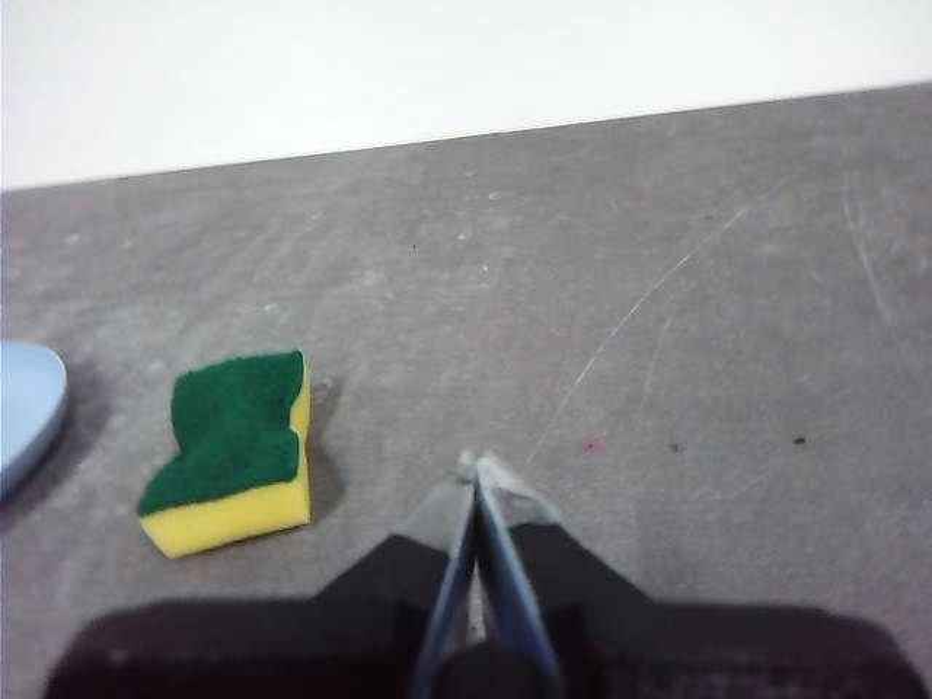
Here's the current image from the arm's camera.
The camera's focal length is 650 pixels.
What lateral offset do the fingertips have to make up to be aligned with the sponge near (235, 484)?
0.101 metres to the left

Tell me the along-axis distance from the gripper's tips to the sponge near (235, 484).
0.120 metres

